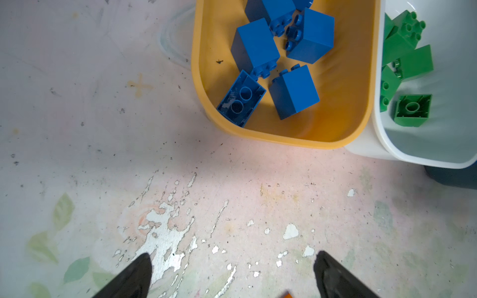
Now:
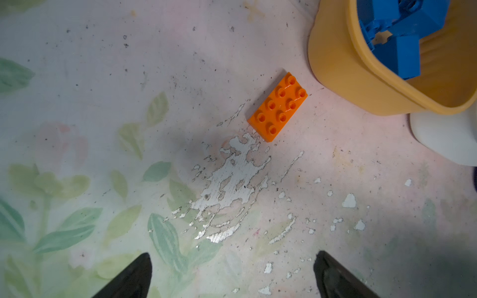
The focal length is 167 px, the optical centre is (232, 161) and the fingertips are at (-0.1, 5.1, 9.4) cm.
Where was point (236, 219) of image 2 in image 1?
[172, 288]
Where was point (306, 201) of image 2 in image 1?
[243, 246]
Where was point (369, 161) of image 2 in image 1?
[302, 186]
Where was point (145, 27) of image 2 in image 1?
[31, 139]
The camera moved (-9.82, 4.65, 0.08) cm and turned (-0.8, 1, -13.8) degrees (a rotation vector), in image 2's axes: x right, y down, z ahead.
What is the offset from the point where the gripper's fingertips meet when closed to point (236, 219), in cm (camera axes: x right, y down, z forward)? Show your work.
Same point in image 1: (172, 288)
Lens distortion: small
With the camera's turn undone = (172, 288) rotated by (0.8, -1, 13.8) degrees = (141, 267)
Parallax in x = 141 - 236 = -95 px
Pixels from centre = 141 - 232 = -91 px
Depth = (focal length × move right - pixels from centre × move ahead) / parallax = (167 × (-9.82) - (-91) × 0.08) / (-95) = (-1639.94 - (-7.28)) / (-95) = -1632.66 / (-95) = 17.2 cm
Right of the camera ≈ 0.4 cm
Down from the camera ≈ 5.5 cm
From the fingertips = (right, down, depth) - fingertips = (0.4, 5.5, 17.2) - (-0.1, 5.1, 9.4) = (0.5, 0.4, 7.8) cm
Would the fingertips close on that exact spot? no
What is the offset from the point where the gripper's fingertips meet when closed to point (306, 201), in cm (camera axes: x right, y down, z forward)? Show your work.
Same point in image 1: (243, 246)
Lens distortion: small
With the camera's turn undone = (243, 246) rotated by (0.8, -1, 13.8) degrees = (220, 243)
Parallax in x = 220 - 306 = -86 px
Pixels from centre = 220 - 232 = -12 px
Depth = (focal length × move right - pixels from centre × move ahead) / parallax = (167 × (-9.82) - (-12) × 0.08) / (-86) = (-1639.94 - (-0.96)) / (-86) = -1638.98 / (-86) = 19.1 cm
Right of the camera ≈ 8.5 cm
Down from the camera ≈ 4.2 cm
From the fingertips = (right, down, depth) - fingertips = (8.5, 4.2, 19.1) - (-0.1, 5.1, 9.4) = (8.6, -0.9, 9.7) cm
Would the fingertips close on that exact spot? no
